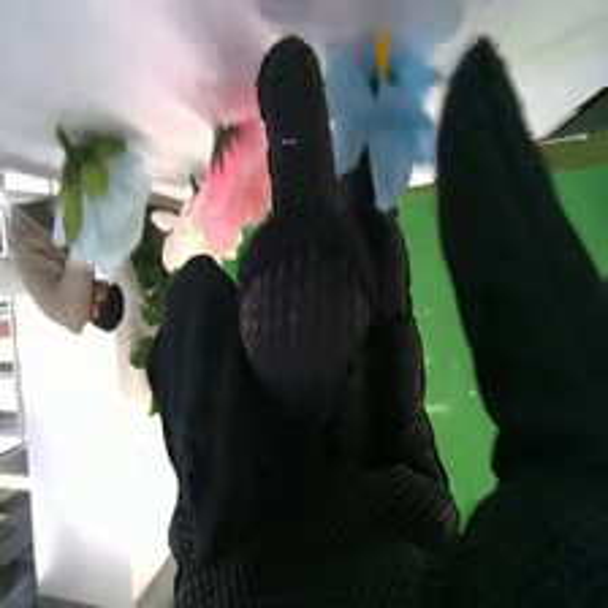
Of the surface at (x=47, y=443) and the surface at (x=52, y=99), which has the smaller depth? Looks like the surface at (x=52, y=99).
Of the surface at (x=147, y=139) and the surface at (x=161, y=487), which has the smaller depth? Looks like the surface at (x=147, y=139).
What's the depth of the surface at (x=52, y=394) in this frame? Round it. Its depth is about 2.7 m.
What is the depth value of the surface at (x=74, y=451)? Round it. I'd say 2.7 m.
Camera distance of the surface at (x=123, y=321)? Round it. It's roughly 2.7 m from the lens.
